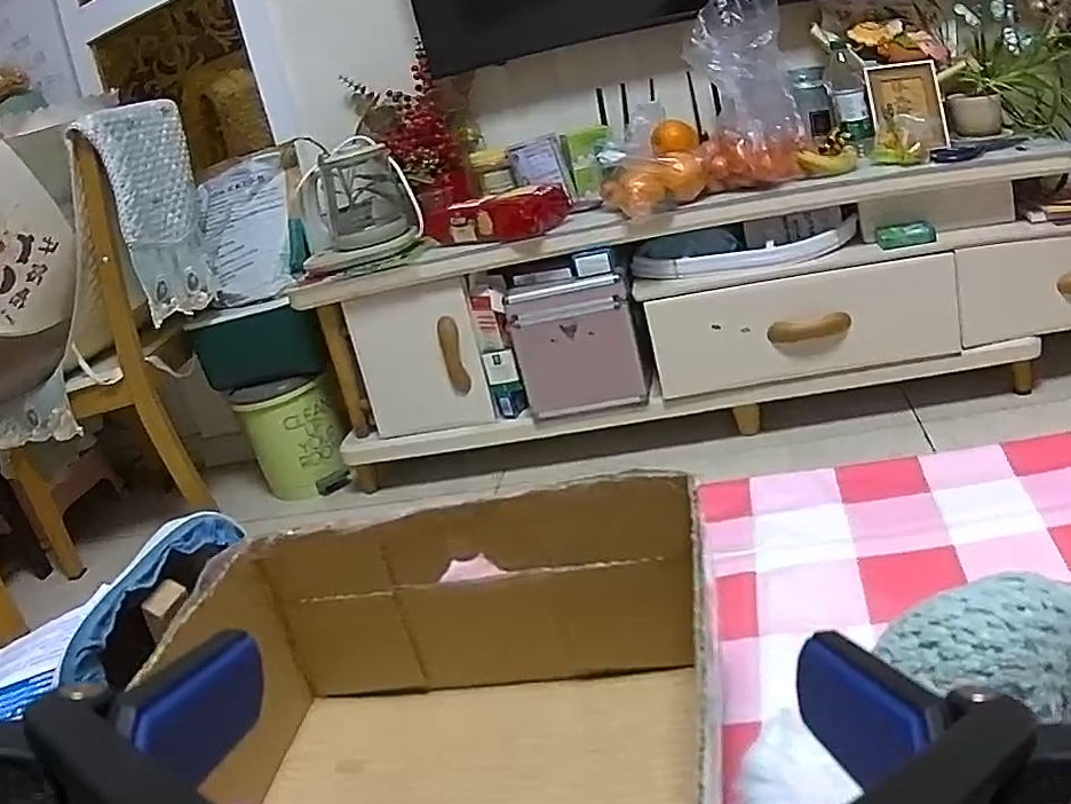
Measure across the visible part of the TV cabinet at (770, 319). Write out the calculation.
Physical size ≈ 31.0 cm
Edge pixels: (751, 191), (782, 399)
Size in the image = √((782 - 751)² + (399 - 191)²) = 210 px
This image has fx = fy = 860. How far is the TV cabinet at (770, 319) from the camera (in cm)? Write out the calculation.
Distance from the camera = focal length × physical size / size in the image = 860 × 31.0 / 210 = 127.0 cm
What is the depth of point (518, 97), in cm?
138.3
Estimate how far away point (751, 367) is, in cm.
123.1
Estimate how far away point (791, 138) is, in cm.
115.6
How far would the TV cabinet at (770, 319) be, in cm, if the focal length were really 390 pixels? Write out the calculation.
Distance from the camera = focal length × physical size / size in the image = 390 × 31.0 / 210 = 57.6 cm
